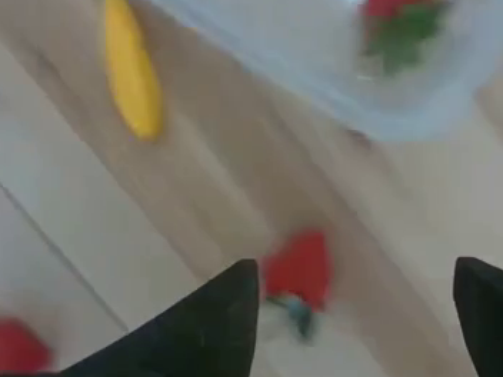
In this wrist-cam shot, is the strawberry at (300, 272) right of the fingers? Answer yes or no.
no
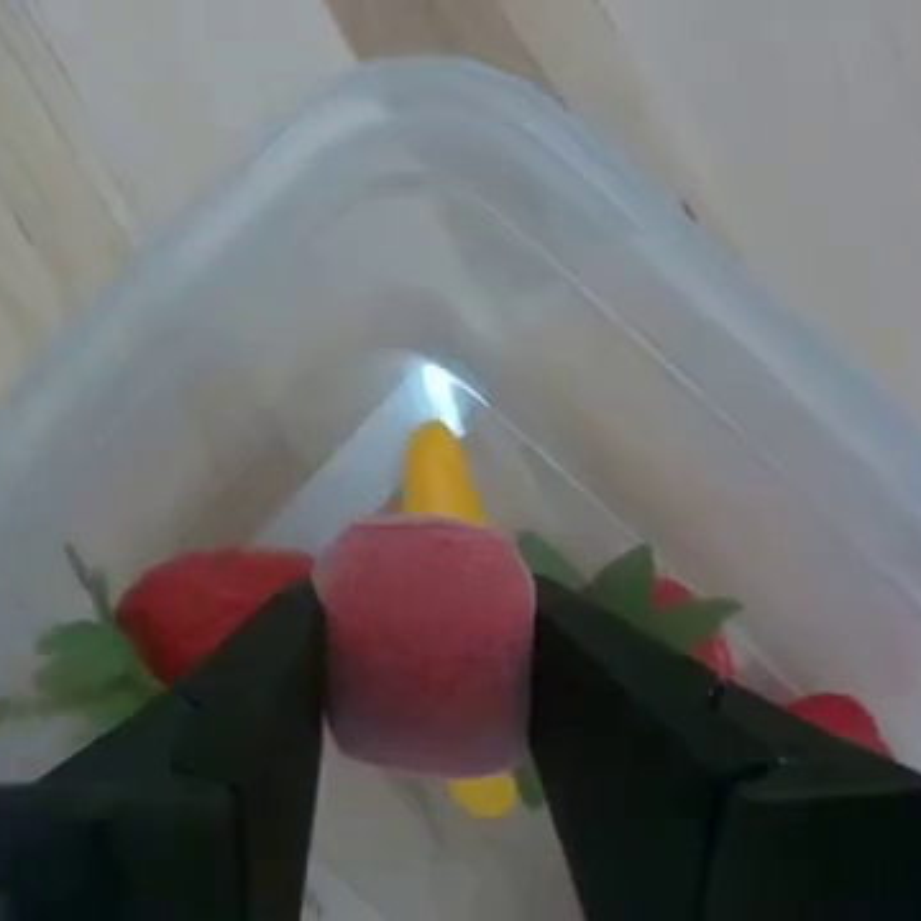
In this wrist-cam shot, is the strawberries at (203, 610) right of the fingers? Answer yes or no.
no
